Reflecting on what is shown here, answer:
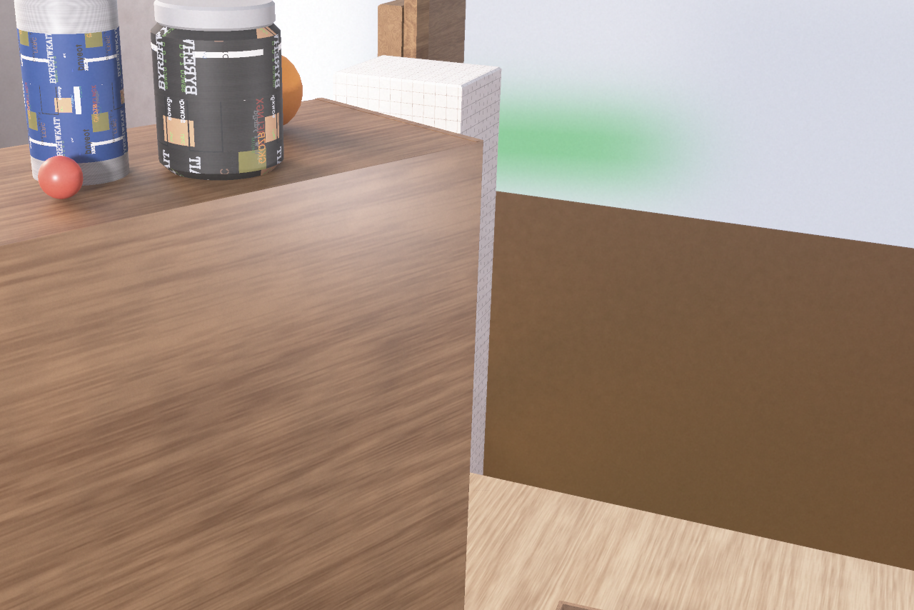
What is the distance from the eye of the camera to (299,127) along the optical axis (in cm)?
92.5

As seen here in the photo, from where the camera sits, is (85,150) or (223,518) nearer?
(85,150)

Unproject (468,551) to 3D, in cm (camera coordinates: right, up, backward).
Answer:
(1.5, -31.2, -147.6)

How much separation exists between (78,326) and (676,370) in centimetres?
326.9

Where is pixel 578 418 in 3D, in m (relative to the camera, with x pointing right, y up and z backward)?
(0.363, -0.339, -3.470)

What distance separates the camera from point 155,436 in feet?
2.478

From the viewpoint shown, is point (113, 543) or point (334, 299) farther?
point (334, 299)

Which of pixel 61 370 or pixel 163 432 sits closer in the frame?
pixel 61 370

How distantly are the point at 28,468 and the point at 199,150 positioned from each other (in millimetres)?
227

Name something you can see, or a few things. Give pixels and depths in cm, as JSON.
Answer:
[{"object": "ball", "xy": [60, 177], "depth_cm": 71.1}]

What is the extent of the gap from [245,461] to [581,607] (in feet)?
1.616

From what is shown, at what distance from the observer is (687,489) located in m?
3.108

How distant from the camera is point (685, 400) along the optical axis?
3.610 meters

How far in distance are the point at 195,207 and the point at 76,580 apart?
25.0 cm

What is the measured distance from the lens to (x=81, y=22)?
0.721 meters

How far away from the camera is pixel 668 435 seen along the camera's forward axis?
339.2 centimetres

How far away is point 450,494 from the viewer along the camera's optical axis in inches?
39.22

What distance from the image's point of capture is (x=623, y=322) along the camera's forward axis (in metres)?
4.184
